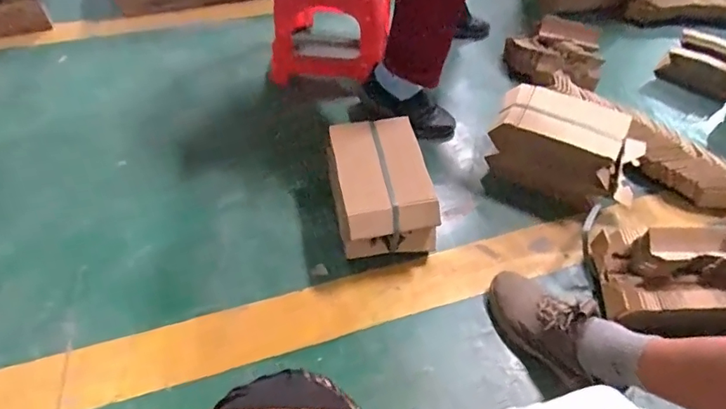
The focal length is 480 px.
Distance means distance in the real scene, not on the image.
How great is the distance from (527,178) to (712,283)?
355mm

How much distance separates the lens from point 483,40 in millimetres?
1399

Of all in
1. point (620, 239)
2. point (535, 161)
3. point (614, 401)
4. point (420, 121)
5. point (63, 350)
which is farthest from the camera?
point (420, 121)

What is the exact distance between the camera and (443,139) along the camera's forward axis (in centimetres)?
113.1

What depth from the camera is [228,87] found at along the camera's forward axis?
1.35 m

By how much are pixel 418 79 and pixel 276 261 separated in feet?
1.63

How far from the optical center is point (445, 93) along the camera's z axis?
1.20 metres

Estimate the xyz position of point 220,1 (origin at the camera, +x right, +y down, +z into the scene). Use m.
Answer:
(-0.462, -0.657, 1.557)

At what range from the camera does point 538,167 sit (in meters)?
0.95

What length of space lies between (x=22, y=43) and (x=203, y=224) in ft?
3.17

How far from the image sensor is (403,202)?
0.81m

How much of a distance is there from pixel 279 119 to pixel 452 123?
0.41 m

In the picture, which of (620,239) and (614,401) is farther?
(620,239)

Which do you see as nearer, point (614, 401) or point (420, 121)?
point (614, 401)

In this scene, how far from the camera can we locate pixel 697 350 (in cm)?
53.0

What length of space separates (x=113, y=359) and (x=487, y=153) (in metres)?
0.81

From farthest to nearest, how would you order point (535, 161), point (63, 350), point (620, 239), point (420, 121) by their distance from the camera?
point (420, 121) > point (535, 161) > point (620, 239) > point (63, 350)

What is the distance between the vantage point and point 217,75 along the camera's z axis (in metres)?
1.35

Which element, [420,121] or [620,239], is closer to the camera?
[620,239]

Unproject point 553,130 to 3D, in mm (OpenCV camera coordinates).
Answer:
(378, -146, 952)

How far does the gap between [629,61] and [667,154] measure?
1.307 feet

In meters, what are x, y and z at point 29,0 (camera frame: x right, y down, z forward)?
(-0.943, -0.575, 1.358)

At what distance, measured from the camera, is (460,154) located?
110.9 cm
